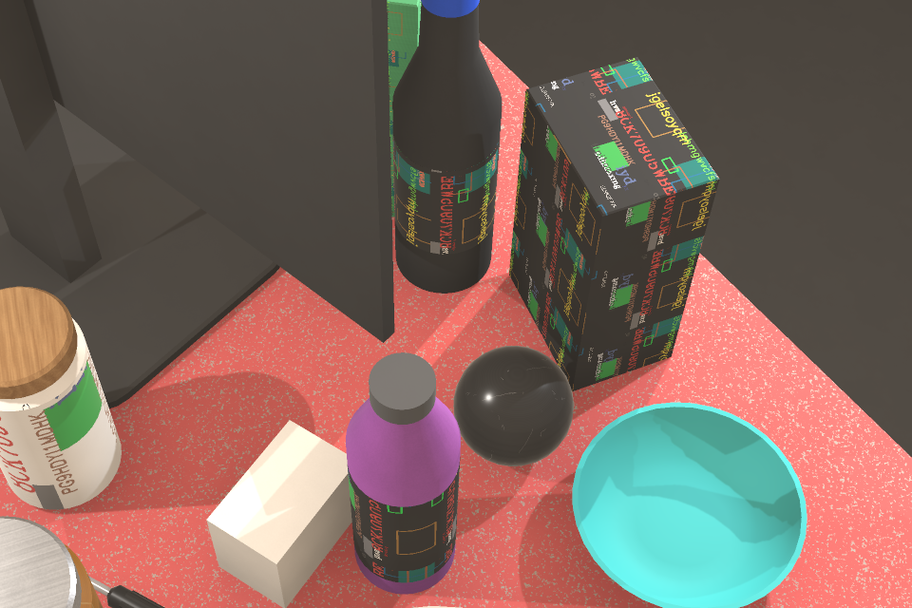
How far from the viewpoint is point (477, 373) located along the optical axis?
761 mm

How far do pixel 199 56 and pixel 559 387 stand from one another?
0.273 m

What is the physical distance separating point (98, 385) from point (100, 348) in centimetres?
9.6

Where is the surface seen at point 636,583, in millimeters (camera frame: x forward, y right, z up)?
(740, 95, -147)

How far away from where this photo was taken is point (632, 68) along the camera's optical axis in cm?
74.7

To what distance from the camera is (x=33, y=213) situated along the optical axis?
80.9cm

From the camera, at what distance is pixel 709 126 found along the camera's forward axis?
2169mm

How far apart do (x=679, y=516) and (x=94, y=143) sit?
1.452ft

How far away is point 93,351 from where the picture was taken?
821 millimetres

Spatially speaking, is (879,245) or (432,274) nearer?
(432,274)

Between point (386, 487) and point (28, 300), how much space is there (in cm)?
20.3

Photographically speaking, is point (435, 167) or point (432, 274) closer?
point (435, 167)

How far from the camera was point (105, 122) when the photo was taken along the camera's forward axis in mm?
721

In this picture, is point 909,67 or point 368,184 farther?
point 909,67

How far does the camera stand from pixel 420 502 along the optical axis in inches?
26.19

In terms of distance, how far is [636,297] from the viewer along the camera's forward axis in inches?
30.19

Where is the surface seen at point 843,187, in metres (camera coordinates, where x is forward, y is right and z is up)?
(2.105, 0.579, 0.174)

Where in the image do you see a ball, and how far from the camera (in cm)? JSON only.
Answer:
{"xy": [513, 406], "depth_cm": 74.6}

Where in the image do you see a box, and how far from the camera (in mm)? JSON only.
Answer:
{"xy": [607, 219], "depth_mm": 694}
